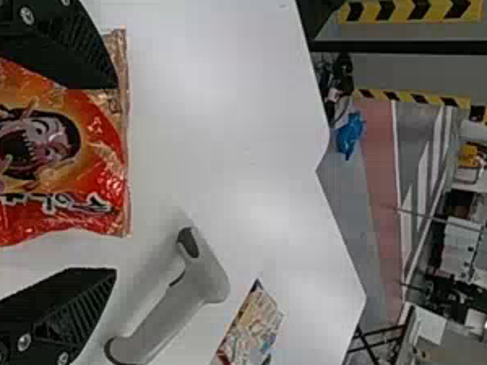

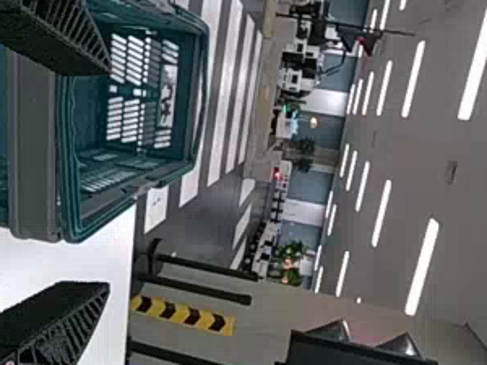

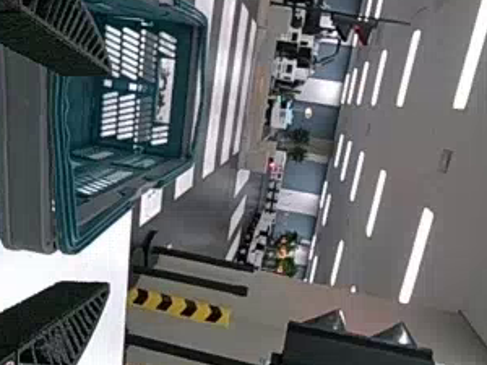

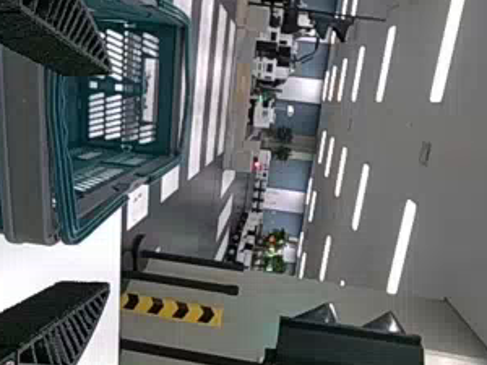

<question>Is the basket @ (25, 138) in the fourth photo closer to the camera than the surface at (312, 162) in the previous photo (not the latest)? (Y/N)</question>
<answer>Y</answer>
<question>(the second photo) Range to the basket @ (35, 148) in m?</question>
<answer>0.23 meters</answer>
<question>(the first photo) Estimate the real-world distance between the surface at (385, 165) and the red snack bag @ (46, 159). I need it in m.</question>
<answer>4.24 meters</answer>
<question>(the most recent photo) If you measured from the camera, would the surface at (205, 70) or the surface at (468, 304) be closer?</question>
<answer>The surface at (468, 304)</answer>
